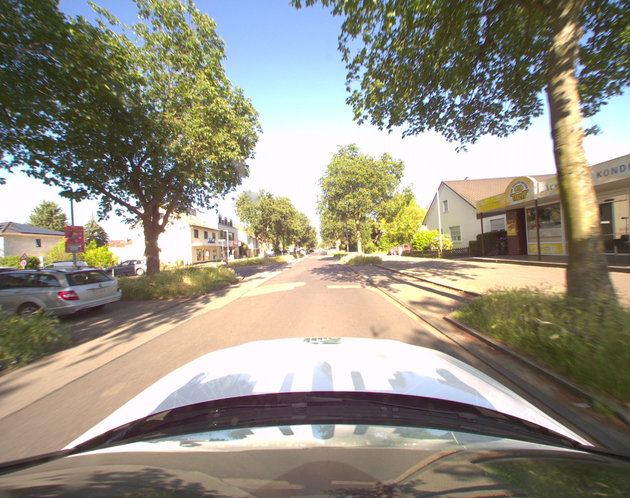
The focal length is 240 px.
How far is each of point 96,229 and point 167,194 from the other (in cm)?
7754

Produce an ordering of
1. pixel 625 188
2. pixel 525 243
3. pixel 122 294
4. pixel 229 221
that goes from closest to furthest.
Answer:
1. pixel 122 294
2. pixel 625 188
3. pixel 525 243
4. pixel 229 221

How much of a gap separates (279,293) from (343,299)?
249 cm

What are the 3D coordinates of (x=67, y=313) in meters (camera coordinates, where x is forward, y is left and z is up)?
(6.12, 6.54, -1.68)

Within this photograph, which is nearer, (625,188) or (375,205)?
(625,188)

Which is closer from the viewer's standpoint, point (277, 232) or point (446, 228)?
point (446, 228)

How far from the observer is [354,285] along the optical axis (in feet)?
32.3

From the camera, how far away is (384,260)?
21135 mm

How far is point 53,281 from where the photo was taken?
6189mm

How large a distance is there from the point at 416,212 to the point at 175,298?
36.3m

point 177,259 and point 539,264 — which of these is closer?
point 539,264

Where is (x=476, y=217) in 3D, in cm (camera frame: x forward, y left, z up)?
(1812, -1211, 225)

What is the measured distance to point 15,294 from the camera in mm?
6108

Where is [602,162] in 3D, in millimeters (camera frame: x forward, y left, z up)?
(7707, -9268, 2748)

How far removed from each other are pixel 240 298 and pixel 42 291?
4.92 metres

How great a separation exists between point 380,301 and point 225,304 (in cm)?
472

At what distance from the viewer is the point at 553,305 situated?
143 inches

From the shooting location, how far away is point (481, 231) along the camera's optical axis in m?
17.7

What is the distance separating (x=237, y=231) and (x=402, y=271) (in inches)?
2115

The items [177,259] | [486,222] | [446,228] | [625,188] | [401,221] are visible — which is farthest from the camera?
[401,221]

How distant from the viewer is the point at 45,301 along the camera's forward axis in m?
6.07

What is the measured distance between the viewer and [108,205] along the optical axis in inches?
475

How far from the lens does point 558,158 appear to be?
3.38 metres
